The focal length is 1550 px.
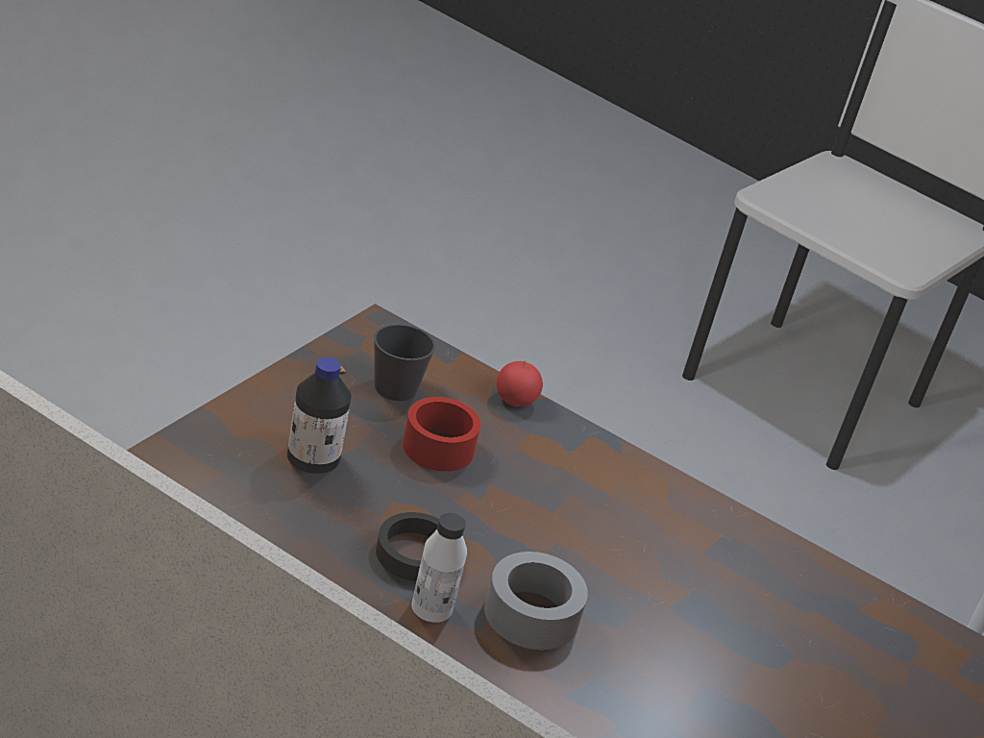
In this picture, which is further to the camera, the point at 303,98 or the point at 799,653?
the point at 303,98

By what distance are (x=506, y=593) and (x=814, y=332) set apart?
2.11m

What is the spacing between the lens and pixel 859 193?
3298mm

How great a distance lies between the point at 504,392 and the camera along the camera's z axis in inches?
83.51

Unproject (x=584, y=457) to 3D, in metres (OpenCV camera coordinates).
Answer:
(0.125, 0.120, 2.083)

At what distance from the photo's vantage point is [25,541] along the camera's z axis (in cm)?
167.5

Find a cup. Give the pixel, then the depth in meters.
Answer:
(401, 360), 2.054 meters

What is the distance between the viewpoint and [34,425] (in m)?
1.58

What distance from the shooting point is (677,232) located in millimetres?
3988

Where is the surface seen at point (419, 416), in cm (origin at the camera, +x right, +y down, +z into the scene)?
(-9.5, 6.3, 203.6)

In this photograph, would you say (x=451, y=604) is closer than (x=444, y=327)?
Yes

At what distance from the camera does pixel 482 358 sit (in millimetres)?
3337

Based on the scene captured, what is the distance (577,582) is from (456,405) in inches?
13.63

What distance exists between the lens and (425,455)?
199.0 centimetres

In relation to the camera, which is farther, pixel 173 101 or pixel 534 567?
pixel 173 101

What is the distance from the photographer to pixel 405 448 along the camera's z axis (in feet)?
6.61

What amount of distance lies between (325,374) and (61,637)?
43.5 centimetres

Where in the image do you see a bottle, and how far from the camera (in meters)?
[440,570], 1.726 meters

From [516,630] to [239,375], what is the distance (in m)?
1.49
